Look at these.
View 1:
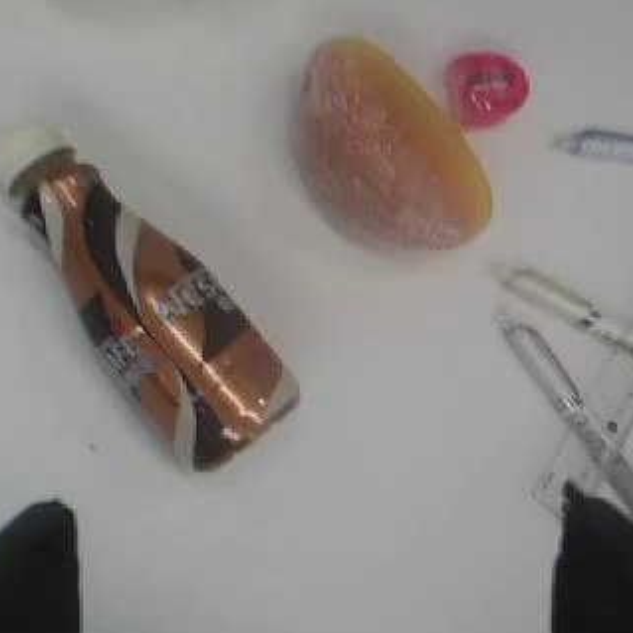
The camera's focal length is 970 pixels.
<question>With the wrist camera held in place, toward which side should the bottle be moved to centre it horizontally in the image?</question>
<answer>right</answer>
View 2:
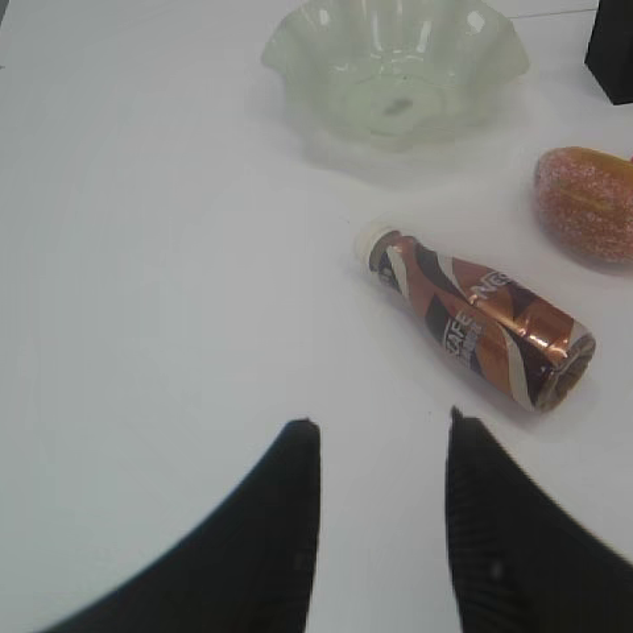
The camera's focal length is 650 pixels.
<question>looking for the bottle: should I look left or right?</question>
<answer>right</answer>
